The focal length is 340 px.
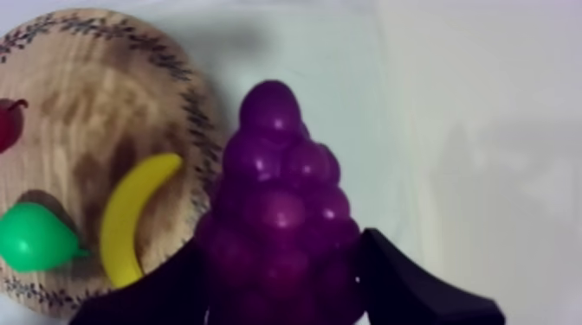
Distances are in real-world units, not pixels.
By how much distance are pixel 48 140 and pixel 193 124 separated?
0.477 feet

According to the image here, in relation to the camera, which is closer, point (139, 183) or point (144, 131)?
point (139, 183)

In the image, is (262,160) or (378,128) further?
(378,128)

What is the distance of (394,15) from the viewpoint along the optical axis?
39.3 centimetres

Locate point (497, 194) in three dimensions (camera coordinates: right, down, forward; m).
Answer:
(0.234, 0.036, 0.351)

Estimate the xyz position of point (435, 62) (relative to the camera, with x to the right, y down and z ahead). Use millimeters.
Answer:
(162, -122, 371)

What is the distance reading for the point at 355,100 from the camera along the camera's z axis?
392 mm

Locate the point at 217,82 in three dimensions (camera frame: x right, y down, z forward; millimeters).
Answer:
(-82, -80, 320)

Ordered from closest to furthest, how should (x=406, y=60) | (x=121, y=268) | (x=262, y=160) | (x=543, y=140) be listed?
(x=262, y=160)
(x=121, y=268)
(x=543, y=140)
(x=406, y=60)

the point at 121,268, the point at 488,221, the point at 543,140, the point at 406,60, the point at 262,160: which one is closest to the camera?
the point at 262,160

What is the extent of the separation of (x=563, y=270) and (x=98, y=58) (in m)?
0.548

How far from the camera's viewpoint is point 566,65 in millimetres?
244

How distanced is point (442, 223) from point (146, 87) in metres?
0.395

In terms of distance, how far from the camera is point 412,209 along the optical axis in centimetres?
44.5

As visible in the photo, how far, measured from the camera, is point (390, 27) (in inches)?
15.88

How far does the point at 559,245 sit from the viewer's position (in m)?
0.294

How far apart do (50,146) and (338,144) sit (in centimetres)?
30.6

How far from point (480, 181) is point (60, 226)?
0.446 meters

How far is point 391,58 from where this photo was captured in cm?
41.3

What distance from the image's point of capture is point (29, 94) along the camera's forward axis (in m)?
0.235

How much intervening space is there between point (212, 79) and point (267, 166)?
237mm

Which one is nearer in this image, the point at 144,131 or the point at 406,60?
the point at 144,131

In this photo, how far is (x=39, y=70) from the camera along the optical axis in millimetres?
237
